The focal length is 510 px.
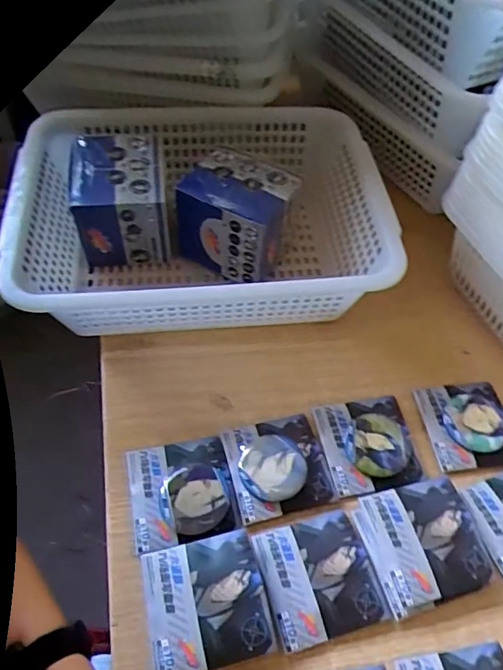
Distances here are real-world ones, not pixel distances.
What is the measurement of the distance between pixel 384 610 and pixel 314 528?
0.249 ft

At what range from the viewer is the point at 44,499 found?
1.122 metres

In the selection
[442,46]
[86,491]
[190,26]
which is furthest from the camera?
[86,491]

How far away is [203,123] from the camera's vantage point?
0.600 m

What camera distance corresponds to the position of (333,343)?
0.522m

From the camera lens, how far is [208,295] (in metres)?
0.429

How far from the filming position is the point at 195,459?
1.426 feet

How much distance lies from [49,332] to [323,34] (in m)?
0.961

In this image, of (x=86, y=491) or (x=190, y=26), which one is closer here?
(x=190, y=26)

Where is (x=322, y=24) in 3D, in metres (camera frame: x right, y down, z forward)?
(0.091, -0.401, 0.659)

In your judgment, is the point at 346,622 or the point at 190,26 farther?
the point at 190,26

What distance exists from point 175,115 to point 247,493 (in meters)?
0.429

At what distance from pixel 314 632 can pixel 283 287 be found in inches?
10.44

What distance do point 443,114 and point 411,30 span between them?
0.094 m

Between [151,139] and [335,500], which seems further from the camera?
[151,139]

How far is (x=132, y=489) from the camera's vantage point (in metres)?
0.424

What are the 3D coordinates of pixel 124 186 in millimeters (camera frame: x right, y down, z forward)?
(-125, -146, 503)

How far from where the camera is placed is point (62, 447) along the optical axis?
1195mm

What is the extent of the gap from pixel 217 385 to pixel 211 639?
21.2 cm

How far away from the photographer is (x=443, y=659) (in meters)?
0.365

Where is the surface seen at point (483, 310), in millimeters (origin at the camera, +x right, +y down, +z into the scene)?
(243, -26, 536)

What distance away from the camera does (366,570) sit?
394mm

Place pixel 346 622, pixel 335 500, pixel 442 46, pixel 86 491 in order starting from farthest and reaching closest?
1. pixel 86 491
2. pixel 442 46
3. pixel 335 500
4. pixel 346 622
